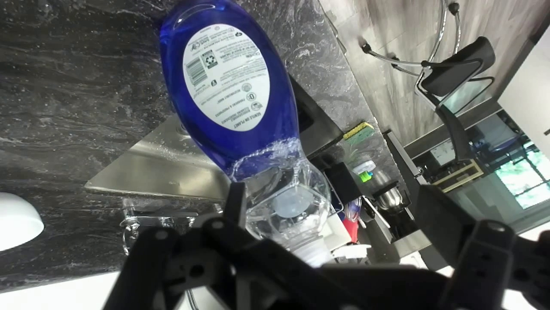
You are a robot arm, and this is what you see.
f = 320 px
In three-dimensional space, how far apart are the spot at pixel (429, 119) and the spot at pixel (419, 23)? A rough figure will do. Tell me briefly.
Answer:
About 288 cm.
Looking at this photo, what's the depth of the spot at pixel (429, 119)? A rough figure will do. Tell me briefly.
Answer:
It's 481 cm away.
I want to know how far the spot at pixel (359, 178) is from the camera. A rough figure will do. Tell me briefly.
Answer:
It's about 105 cm away.
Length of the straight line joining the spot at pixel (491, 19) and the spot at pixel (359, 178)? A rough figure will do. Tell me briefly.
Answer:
It's about 265 cm.
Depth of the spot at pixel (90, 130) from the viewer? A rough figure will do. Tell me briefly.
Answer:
41 cm from the camera.
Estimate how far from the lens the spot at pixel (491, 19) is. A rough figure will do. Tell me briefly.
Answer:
Looks like 275 cm.
